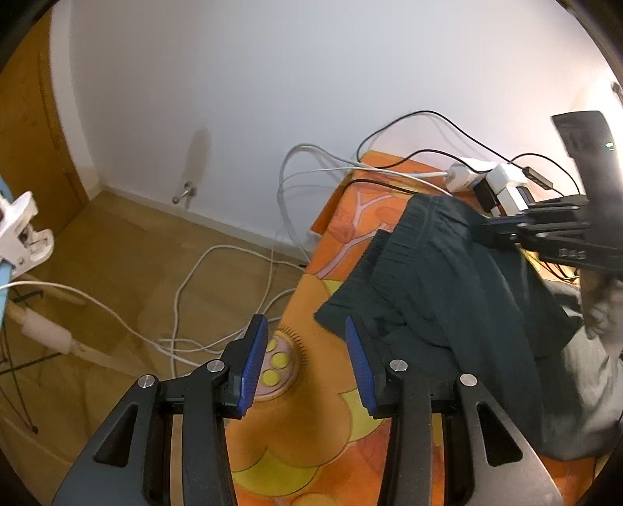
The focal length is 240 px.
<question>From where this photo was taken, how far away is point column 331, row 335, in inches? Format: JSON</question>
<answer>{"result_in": 5.9}</answer>
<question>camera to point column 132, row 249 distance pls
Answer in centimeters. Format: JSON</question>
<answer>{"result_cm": 60.8}</answer>
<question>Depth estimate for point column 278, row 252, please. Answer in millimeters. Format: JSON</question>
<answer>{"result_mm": 635}</answer>
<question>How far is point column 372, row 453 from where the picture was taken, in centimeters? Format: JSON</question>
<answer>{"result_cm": 9.8}</answer>
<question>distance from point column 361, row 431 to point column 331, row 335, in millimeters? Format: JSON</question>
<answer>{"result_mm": 67}</answer>
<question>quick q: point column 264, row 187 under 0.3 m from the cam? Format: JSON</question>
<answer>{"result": false}</answer>
